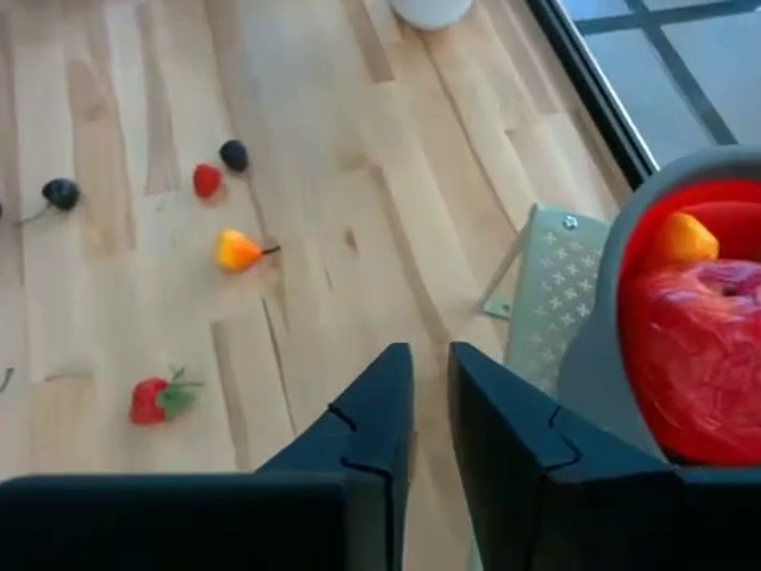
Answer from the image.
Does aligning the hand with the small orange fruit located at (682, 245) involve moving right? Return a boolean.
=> true
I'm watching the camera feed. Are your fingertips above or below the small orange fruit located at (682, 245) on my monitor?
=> below
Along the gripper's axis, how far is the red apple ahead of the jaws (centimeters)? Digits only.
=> 5.7
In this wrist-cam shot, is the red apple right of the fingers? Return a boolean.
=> true
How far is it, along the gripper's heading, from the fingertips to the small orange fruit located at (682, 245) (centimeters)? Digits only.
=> 12.7
